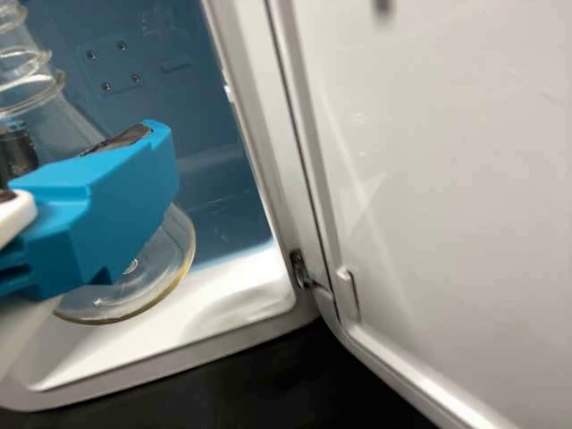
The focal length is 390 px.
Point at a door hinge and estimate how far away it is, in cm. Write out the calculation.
Position in the image: (302, 277)
Edge pixels: (290, 253), (310, 288)
Size in the image = sqrt((310 - 290)^2 + (288 - 253)^2) = 40 px
Real size: about 2.9 cm
Depth = focal length * real size / size in the image = 390 * 2.9 / 40 = 28.3 cm
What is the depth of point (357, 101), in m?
0.16
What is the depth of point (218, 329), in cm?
30.4
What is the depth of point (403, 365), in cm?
22.9
